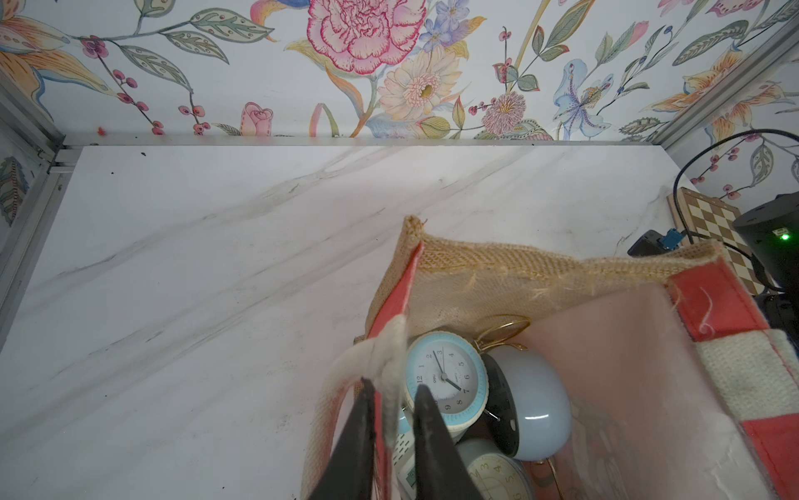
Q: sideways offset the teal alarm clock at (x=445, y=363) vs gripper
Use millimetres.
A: Right: 45 millimetres.
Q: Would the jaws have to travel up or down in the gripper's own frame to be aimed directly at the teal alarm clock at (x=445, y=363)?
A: Down.
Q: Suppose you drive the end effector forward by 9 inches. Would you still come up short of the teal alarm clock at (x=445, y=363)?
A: No.
